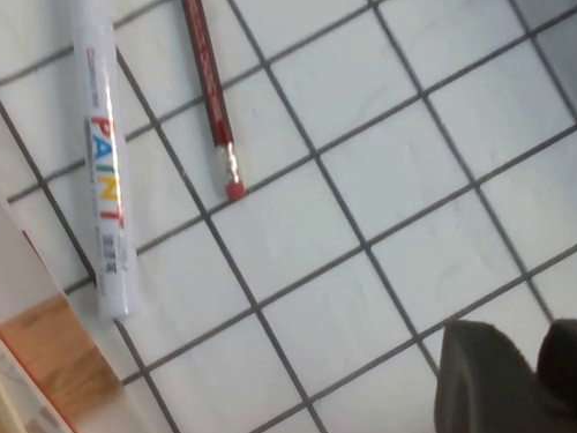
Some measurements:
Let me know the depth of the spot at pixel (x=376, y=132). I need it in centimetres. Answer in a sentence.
Looking through the camera, the spot at pixel (x=376, y=132) is about 27.0 cm away.
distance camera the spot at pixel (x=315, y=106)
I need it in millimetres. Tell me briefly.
The spot at pixel (x=315, y=106) sits 269 mm from the camera.
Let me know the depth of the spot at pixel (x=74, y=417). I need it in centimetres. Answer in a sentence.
Along the camera's viewing axis, the spot at pixel (x=74, y=417) is 24.5 cm out.
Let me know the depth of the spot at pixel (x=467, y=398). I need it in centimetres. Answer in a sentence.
The camera is separated from the spot at pixel (x=467, y=398) by 8.3 cm.
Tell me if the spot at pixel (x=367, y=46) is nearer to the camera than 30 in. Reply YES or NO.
YES
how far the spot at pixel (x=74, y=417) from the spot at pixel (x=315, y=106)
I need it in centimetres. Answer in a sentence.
The real-world distance between the spot at pixel (x=74, y=417) and the spot at pixel (x=315, y=106) is approximately 14.4 cm.
